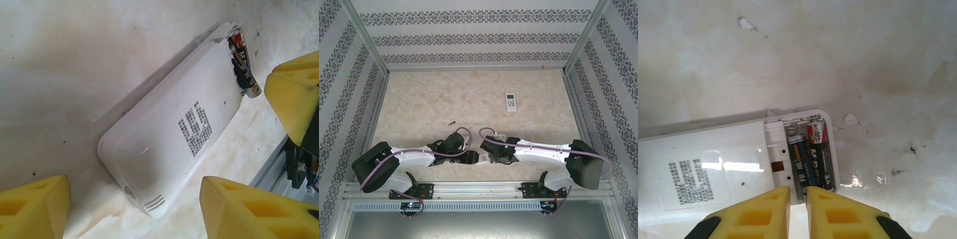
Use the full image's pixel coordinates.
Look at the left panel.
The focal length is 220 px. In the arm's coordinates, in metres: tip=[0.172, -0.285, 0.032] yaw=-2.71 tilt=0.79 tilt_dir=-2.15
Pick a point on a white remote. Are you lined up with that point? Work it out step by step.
White remote: at (177, 131)
Where the gripper would land, going straight down: (128, 182)
Error right in the picture ≈ 0.027 m
Error up in the picture ≈ 0.020 m
Picture right, in the arm's axes = (cos(yaw), sin(yaw)) = (cos(-2.71), sin(-2.71)) = (-0.908, -0.418)
Picture up, in the arm's axes = (-sin(yaw), cos(yaw)) = (0.418, -0.908)
Move = error right * picture right + error up * picture up = 0.027 * (-0.908, -0.418) + 0.020 * (0.418, -0.908) = (-0.016, -0.029) m
Target = tip + move = (0.172, -0.285) + (-0.016, -0.029) = (0.156, -0.314) m
Distance to move = sqrt((-0.016)^2 + (-0.029)^2) = 0.033 m
Lined up (within 0.02 m)? 0.033 >= 0.02, so no
